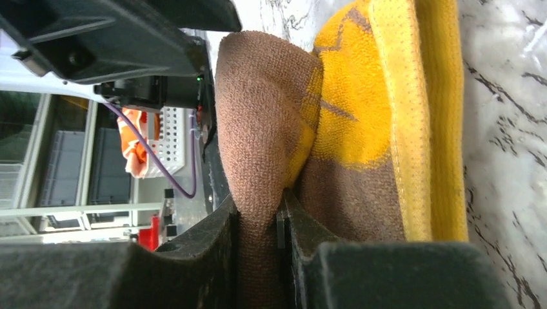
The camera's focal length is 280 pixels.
From the marble table at x=504, y=128 to the mustard-yellow towel at x=362, y=123 it is 1.7 inches.
From pixel x=179, y=13 to pixel x=92, y=163 it is 88.1 inches.
From pixel x=69, y=159 to pixel x=58, y=101 it is 21.6 inches.
From pixel x=240, y=237 to pixel x=324, y=268 it is 2.9 inches.
The camera is separated from pixel x=324, y=268 by 1.3 inches.
Out of pixel x=201, y=135 and the mustard-yellow towel at x=362, y=123, the one further from the camera is pixel x=201, y=135.
Pixel x=69, y=159 sits 77.3 inches from the camera.
The marble table at x=504, y=128 appears at a camera distance of 3.5 inches.
